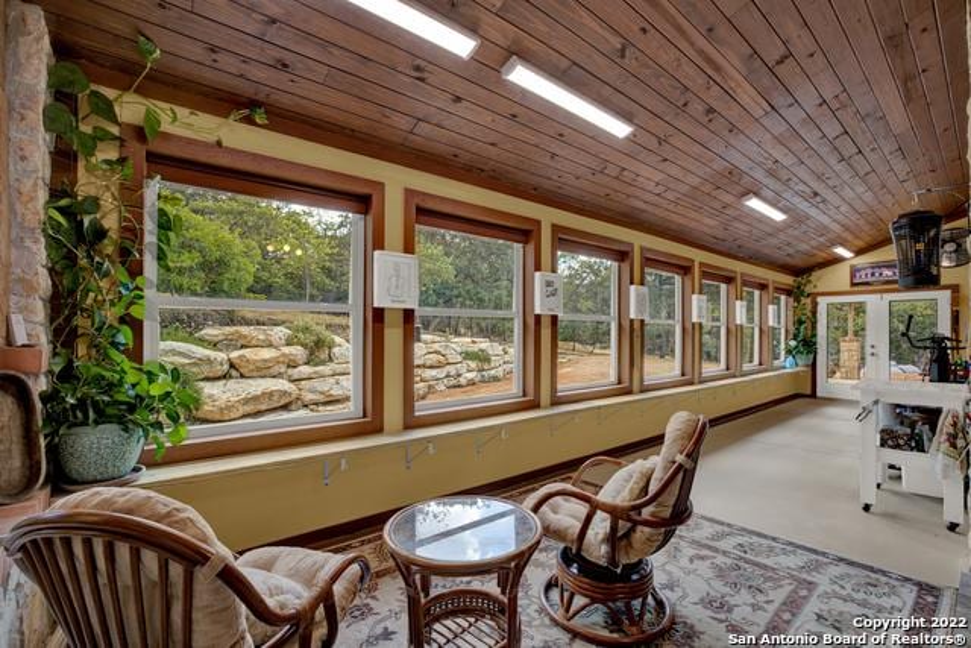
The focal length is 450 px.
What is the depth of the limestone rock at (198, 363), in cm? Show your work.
Edge pixels: (158, 349), (229, 368)
Actual size: about 41.0 cm
Size in the image = sqrt((229 - 158)^2 + (368 - 349)^2) = 73 px
Depth = focal length * actual size / size in the image = 450 * 41.0 / 73 = 252.7 cm
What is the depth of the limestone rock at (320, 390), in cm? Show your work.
Edge pixels: (299, 394), (351, 386)
Actual size: about 34.4 cm
Size in the image = sqrt((351 - 299)^2 + (394 - 386)^2) = 53 px
Depth = focal length * actual size / size in the image = 450 * 34.4 / 53 = 292.1 cm
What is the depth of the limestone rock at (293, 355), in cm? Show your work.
Edge pixels: (281, 353), (308, 353)
Actual size: about 17.1 cm
Size in the image = 308 - 281 = 27 px
Depth = focal length * actual size / size in the image = 450 * 17.1 / 27 = 285.0 cm
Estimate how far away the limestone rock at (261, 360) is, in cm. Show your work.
Edge pixels: (229, 361), (287, 361)
Actual size: about 34.7 cm
Size in the image = 287 - 229 = 58 px
Depth = focal length * actual size / size in the image = 450 * 34.7 / 58 = 269.2 cm
